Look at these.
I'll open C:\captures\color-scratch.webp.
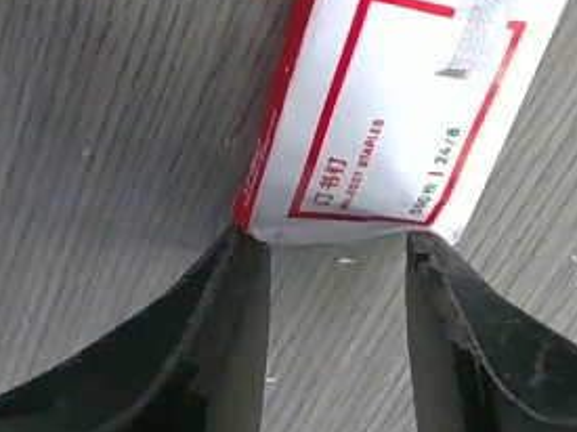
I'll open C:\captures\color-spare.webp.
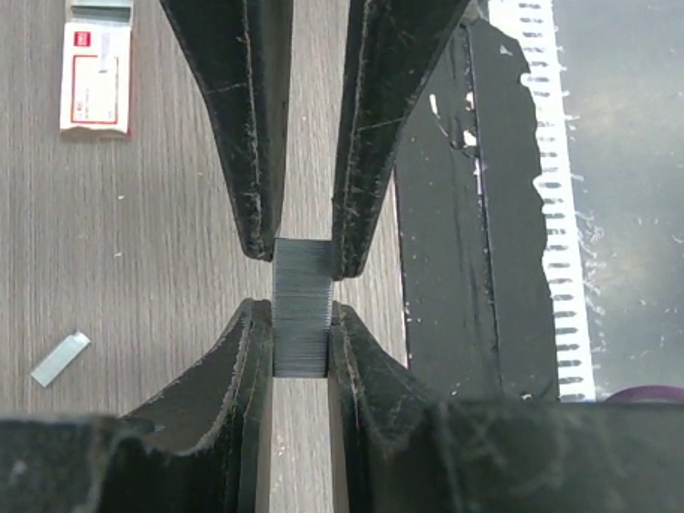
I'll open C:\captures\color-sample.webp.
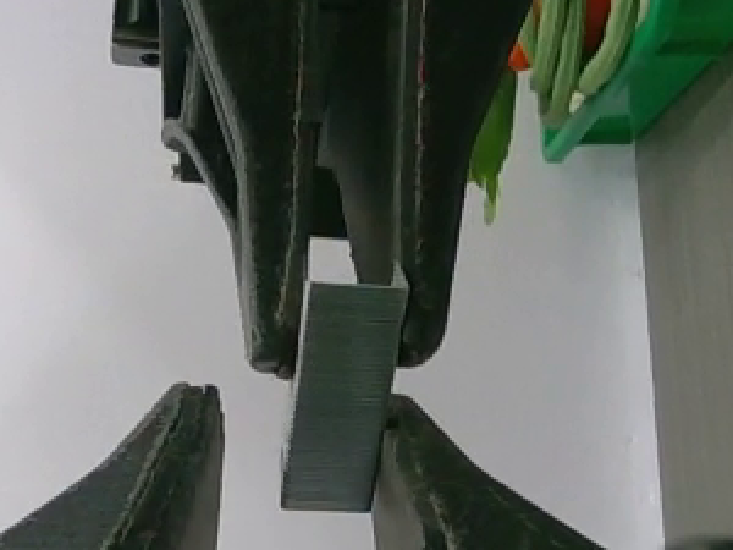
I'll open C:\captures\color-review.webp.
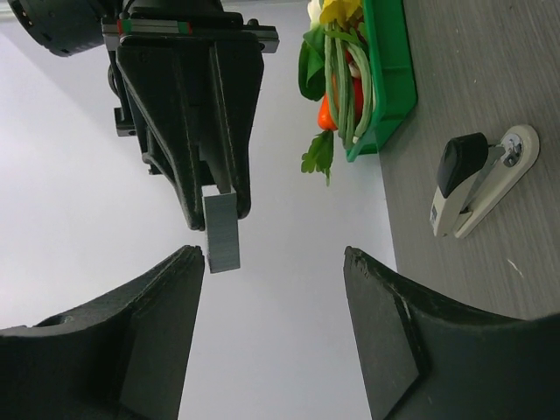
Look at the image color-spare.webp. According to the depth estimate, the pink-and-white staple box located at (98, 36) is 34.3 centimeters from the camera.
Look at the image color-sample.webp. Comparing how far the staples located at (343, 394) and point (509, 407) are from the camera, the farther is point (509, 407).
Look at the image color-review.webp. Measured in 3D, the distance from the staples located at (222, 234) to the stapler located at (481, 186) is 27.6 centimeters.
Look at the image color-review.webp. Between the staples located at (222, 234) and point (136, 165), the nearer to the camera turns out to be the staples located at (222, 234).
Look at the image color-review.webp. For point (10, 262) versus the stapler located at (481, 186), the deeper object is point (10, 262).
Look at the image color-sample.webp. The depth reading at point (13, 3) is 70.7 centimeters.
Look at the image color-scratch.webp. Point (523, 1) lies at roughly 11.9 centimeters from the camera.
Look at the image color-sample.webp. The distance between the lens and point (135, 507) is 9.3 centimeters.
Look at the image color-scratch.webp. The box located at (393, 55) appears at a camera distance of 12.2 centimeters.
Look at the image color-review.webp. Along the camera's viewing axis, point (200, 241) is 65.9 centimeters out.
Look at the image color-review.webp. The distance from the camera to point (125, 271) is 64.9 centimeters.
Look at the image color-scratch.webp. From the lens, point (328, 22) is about 11.7 centimeters away.
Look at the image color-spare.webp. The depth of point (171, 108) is 35.9 centimeters.
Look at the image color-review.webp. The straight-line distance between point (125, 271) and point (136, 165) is 21.1 centimeters.
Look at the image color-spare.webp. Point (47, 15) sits 34.8 centimeters from the camera.
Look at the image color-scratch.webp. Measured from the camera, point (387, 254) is 16.1 centimeters away.
